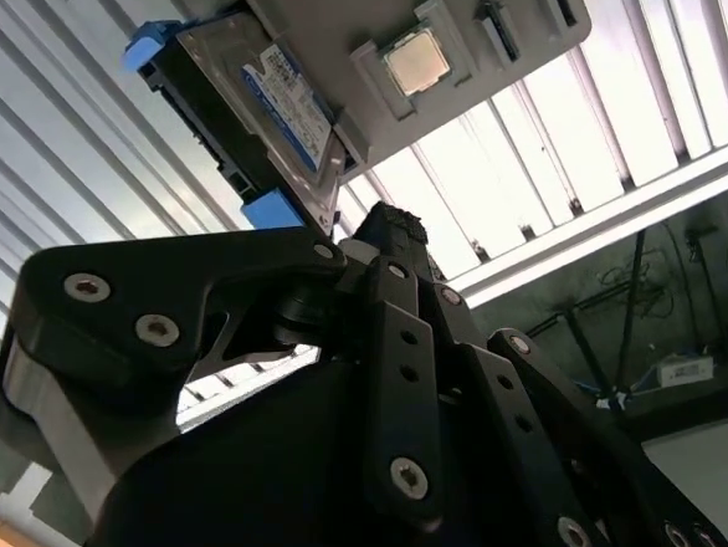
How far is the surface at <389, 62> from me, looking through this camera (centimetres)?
About 30.9 cm

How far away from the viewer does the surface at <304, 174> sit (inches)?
About 9.0 in

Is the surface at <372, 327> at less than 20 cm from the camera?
Yes

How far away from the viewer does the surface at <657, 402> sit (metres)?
About 1.622 m

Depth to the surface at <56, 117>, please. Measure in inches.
About 14.0 in

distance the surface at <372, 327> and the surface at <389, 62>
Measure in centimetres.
About 25.9 cm

